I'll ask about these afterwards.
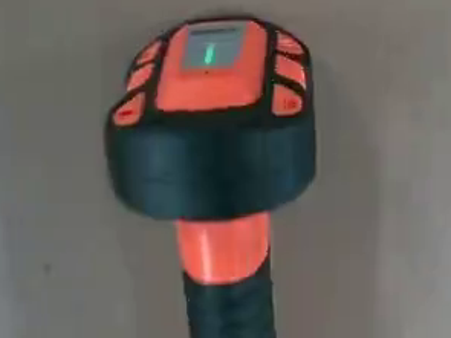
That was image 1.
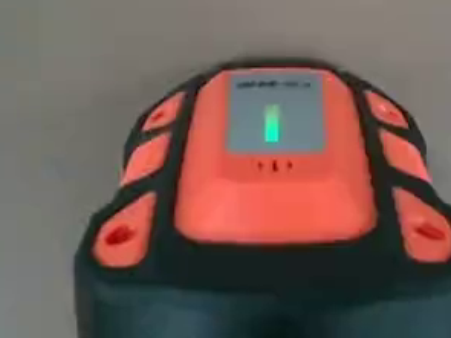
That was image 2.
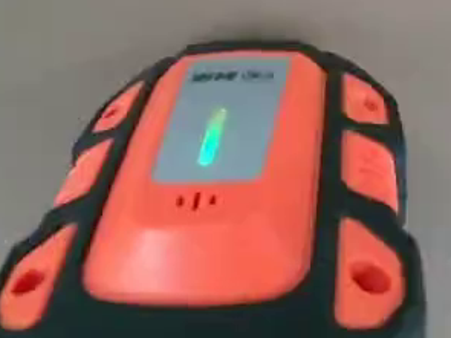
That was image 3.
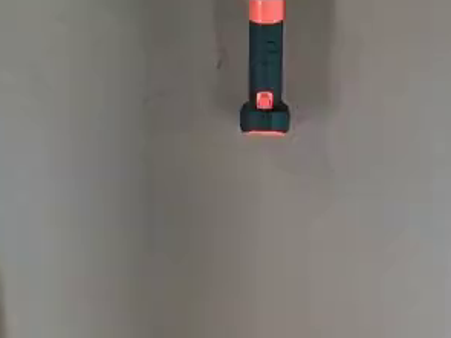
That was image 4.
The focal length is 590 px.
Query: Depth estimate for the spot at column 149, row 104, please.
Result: 632 mm
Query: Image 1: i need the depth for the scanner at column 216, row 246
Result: 186 mm
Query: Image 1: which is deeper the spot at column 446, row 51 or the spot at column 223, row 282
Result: The spot at column 446, row 51
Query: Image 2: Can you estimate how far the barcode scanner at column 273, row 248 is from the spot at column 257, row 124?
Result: 31 mm
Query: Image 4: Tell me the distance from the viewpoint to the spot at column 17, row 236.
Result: 671 mm
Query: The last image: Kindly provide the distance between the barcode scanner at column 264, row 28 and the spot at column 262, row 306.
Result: 304 mm
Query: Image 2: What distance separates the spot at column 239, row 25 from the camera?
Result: 162 mm
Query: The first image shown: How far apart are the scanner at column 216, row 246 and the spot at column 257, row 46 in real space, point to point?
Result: 72 mm
